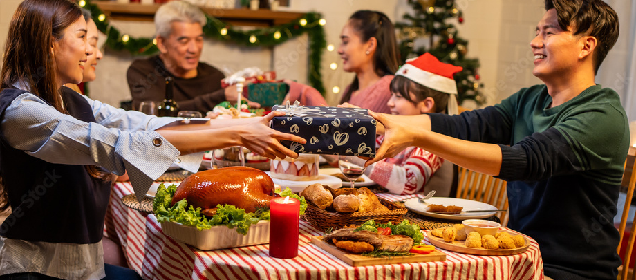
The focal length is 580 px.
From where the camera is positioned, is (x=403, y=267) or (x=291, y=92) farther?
(x=291, y=92)

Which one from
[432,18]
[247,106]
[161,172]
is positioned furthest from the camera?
[432,18]

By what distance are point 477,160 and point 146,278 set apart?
3.53 ft

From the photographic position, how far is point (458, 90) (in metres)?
5.04

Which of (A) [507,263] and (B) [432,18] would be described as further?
(B) [432,18]

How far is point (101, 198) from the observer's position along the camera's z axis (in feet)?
5.98

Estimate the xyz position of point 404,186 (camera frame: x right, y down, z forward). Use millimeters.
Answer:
(326, 175, 2181)

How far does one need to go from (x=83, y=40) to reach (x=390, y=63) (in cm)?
212

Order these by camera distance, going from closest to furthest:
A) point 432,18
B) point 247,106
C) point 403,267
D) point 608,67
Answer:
point 403,267, point 247,106, point 608,67, point 432,18

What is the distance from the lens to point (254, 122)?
1.76m

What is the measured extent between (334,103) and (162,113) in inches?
111

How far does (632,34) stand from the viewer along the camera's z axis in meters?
4.07

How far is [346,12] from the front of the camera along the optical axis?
561cm

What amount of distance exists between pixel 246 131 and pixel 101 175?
49cm

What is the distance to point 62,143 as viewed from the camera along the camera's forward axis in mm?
1540

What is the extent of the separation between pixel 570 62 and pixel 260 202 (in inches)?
45.0

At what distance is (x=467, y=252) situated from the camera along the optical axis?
1444 mm

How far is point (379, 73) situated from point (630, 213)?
1.87m

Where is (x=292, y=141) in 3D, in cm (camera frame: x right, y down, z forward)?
(-7, 0, 163)

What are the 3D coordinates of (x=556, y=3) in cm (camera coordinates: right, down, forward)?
(79, -45, 191)

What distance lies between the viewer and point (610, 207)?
1.89 metres

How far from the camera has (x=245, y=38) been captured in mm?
5326

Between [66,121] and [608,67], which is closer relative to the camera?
[66,121]
